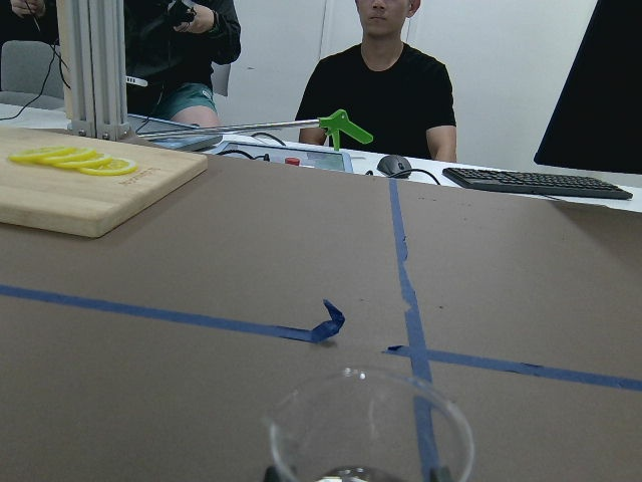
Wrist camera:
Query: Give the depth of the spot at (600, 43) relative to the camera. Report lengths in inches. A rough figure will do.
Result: 24
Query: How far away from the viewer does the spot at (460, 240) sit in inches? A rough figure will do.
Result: 18
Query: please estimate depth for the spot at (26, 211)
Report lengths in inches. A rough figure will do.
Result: 14
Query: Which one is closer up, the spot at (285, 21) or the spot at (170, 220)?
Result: spot at (170, 220)
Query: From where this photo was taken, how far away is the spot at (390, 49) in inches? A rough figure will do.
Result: 57
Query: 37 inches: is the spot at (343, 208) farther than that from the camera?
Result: no
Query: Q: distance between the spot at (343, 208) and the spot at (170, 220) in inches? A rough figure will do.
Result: 7
